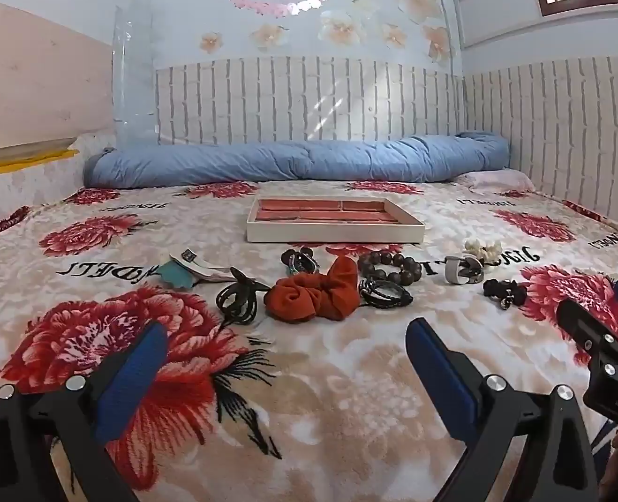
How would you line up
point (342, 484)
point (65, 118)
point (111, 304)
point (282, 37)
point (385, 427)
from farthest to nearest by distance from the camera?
point (282, 37)
point (65, 118)
point (111, 304)
point (385, 427)
point (342, 484)

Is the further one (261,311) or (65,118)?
(65,118)

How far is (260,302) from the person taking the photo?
1.041 feet

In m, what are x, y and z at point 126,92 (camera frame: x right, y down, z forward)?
(-1.014, -0.898, 1.219)

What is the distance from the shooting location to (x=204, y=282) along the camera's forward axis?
36.6cm

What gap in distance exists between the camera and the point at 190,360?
21.6cm

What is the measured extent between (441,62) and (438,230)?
1.46 meters

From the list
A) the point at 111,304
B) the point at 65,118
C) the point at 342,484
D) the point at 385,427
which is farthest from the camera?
the point at 65,118

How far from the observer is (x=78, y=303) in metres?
0.27

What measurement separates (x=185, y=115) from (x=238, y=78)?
1.154 ft

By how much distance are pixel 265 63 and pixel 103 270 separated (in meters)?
1.39

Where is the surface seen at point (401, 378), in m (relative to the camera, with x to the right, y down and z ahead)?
(0.074, 0.101, 0.205)

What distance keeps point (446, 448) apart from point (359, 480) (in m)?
0.06

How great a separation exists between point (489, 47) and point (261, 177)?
1.49 meters

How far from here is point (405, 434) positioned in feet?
0.52

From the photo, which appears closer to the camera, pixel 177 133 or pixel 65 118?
pixel 65 118

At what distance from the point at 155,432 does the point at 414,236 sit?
508 mm

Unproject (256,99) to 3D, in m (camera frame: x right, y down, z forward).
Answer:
(-0.269, -0.805, 1.376)

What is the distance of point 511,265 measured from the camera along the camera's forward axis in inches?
16.29

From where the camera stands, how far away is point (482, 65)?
47.55 inches

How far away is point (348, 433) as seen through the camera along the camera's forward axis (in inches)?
6.47

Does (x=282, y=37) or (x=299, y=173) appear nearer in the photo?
(x=299, y=173)

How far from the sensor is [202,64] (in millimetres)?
1256
